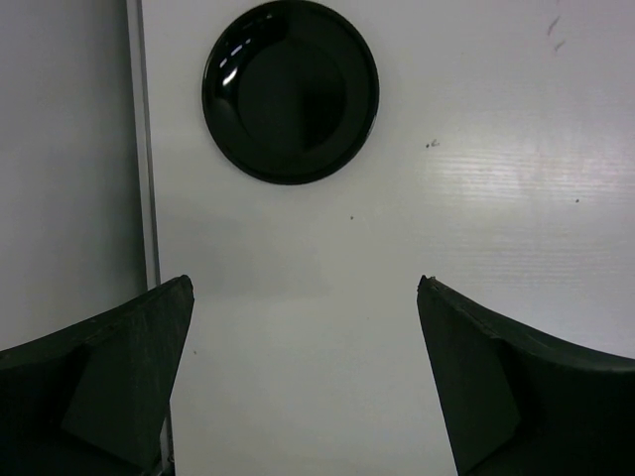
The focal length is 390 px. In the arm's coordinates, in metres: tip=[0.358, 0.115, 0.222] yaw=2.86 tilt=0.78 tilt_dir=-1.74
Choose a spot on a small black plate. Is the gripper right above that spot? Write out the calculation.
Small black plate: pixel (292, 79)
Spot straight below the gripper: (338, 236)
Gap right in the image ≈ -0.037 m
Gap up in the image ≈ 0.135 m
Image right, in the arm's axes = (cos(yaw), sin(yaw)) = (cos(2.86), sin(2.86)) = (-0.961, 0.278)
Image up, in the arm's axes = (-sin(yaw), cos(yaw)) = (-0.278, -0.961)
Move = gap right * image right + gap up * image up = -0.037 * (-0.961, 0.278) + 0.135 * (-0.278, -0.961) = (-0.002, -0.140) m
Target = tip + move = (0.358, 0.115) + (-0.002, -0.140) = (0.356, -0.025) m
Length of the move = sqrt((-0.002)^2 + (-0.140)^2) = 0.140 m
Lined up (within 0.02 m)? 0.140 >= 0.02, so no
